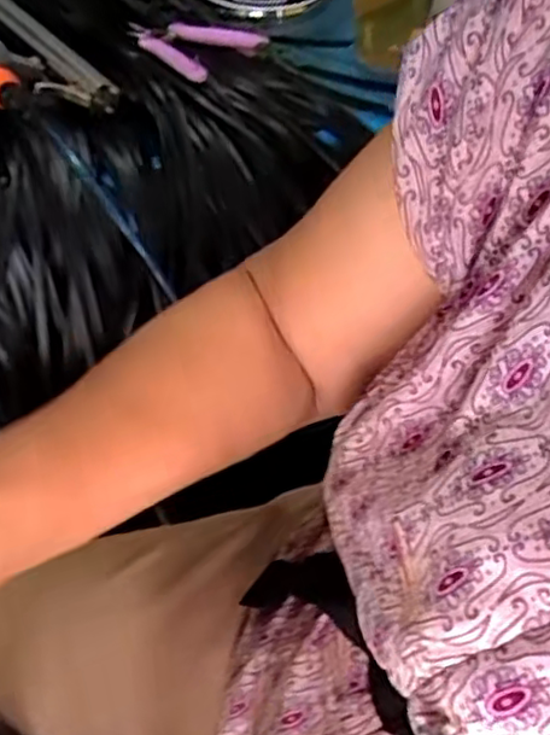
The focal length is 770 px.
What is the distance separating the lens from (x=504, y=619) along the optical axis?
8.01 inches

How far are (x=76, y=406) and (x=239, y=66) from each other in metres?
0.53

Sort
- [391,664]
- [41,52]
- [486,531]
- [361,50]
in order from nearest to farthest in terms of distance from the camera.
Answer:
[486,531] < [391,664] < [41,52] < [361,50]

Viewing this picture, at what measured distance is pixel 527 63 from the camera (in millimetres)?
238

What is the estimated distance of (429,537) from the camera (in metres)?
0.23

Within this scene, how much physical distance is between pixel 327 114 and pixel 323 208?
1.265 ft

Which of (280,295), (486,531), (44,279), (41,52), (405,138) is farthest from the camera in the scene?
(41,52)

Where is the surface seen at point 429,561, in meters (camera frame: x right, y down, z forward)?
(0.047, 0.059, 0.230)

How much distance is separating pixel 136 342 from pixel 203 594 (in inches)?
7.36

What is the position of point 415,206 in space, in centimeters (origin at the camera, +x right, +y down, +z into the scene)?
(5.2, -5.9, 28.4)

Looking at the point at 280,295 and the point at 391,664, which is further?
the point at 280,295

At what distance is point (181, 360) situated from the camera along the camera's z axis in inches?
13.57

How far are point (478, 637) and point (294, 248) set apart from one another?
223mm

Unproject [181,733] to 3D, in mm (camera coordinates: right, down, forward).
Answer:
(-54, 210, 440)

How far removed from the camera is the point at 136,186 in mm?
664

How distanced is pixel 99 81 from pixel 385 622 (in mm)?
579

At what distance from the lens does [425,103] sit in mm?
269

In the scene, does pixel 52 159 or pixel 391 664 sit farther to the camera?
pixel 52 159

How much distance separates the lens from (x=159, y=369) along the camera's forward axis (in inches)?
13.32

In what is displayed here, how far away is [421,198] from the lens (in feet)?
0.92

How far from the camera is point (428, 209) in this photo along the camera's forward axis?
0.920 feet

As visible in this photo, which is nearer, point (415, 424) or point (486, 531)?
point (486, 531)

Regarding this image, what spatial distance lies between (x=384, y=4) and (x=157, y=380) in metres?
0.58
